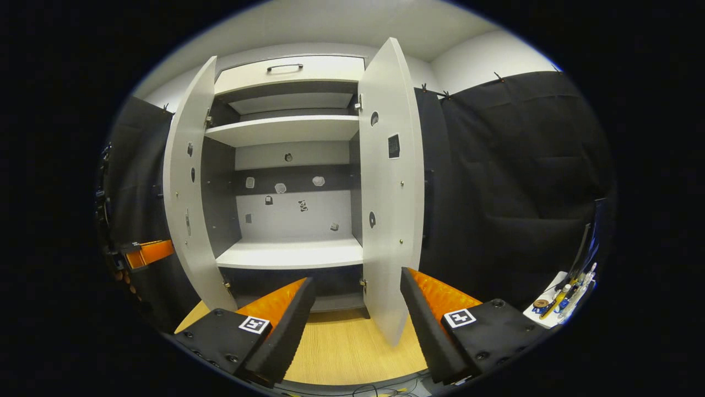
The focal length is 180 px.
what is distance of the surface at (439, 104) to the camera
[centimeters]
50.1
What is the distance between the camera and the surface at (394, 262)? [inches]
6.7
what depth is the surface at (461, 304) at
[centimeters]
7.3
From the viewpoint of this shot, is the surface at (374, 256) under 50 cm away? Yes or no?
Yes.
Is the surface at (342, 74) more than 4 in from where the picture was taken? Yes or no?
Yes.
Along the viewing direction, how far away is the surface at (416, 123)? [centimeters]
11.8
